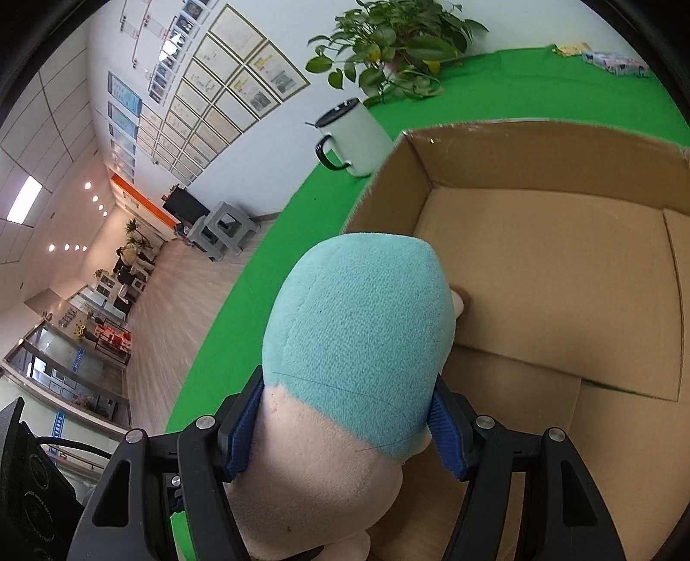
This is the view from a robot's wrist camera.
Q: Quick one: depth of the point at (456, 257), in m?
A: about 0.210 m
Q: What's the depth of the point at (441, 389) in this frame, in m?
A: about 0.091 m
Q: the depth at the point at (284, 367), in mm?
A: about 82 mm
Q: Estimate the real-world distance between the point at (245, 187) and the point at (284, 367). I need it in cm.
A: about 239.7 cm
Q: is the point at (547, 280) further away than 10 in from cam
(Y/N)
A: N
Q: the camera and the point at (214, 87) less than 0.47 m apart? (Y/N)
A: N
